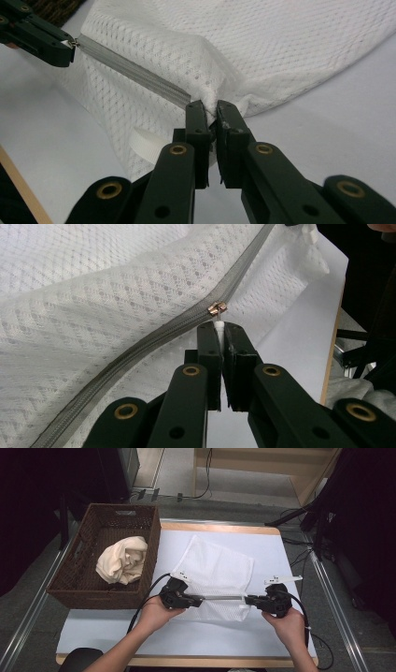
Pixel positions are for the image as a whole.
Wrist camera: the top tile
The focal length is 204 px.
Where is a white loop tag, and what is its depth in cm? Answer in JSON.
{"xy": [147, 142], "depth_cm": 15.0}
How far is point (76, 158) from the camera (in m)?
0.21
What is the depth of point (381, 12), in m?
0.18
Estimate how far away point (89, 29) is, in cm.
17.8
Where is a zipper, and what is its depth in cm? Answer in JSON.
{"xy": [135, 72], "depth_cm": 15.5}
